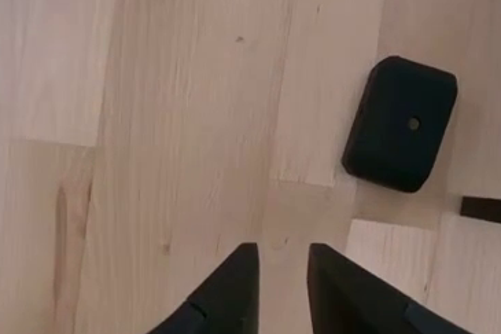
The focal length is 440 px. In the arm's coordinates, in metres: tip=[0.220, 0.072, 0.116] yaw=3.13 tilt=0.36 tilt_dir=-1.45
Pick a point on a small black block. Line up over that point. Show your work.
Small black block: at (398, 123)
Going straight down, the gripper lands at: (275, 228)
Offset right in the picture ≈ 0.059 m
Offset up in the picture ≈ 0.054 m
Picture right, in the arm's axes = (cos(yaw), sin(yaw)) = (cos(3.13), sin(3.13)) = (-1.000, 0.012)
Picture up, in the arm's axes = (-sin(yaw), cos(yaw)) = (-0.012, -1.000)
Move = offset right × picture right + offset up × picture up = 0.059 × (-1.000, 0.012) + 0.054 × (-0.012, -1.000) = (-0.060, -0.053) m
New position = tip + move = (0.220, 0.072) + (-0.060, -0.053) = (0.160, 0.019) m
Distance to move = √((-0.060)² + (-0.053)²) = 0.080 m
Lined up before the move (within 0.02 m)? 0.080 ≥ 0.02, so no
